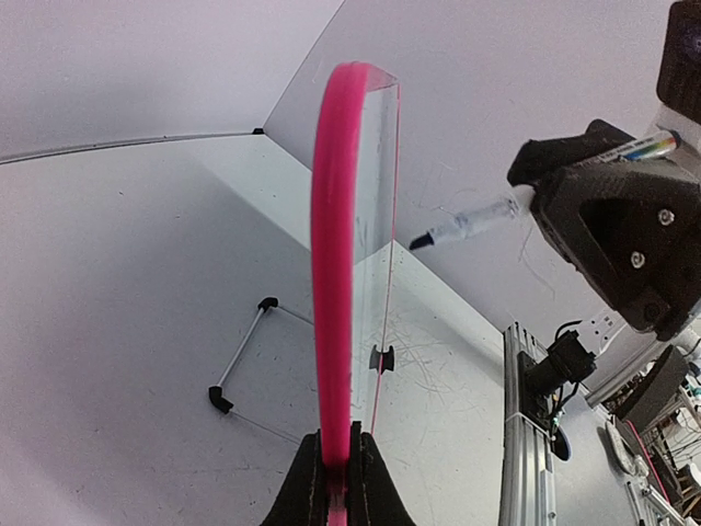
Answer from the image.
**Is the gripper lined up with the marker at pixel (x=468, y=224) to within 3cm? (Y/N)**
N

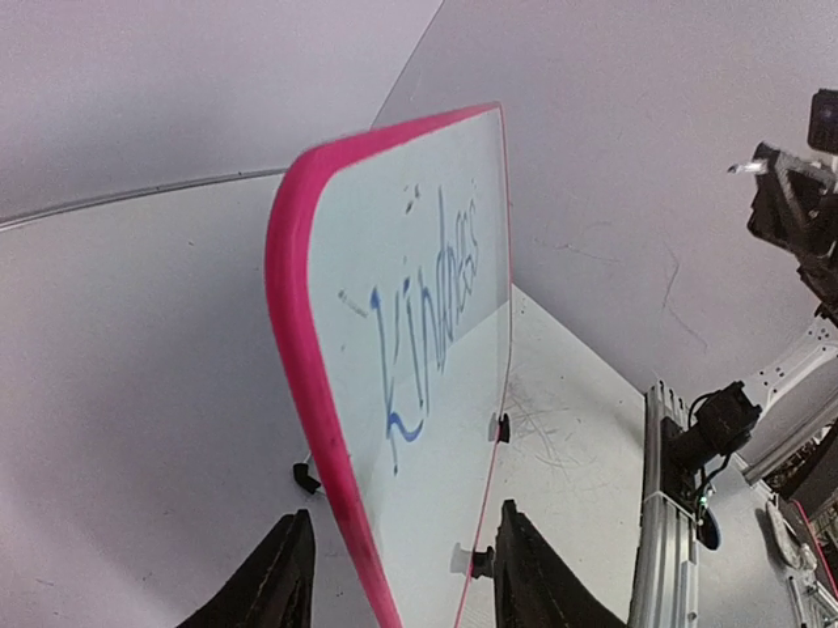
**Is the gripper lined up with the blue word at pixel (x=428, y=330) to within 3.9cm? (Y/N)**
Y

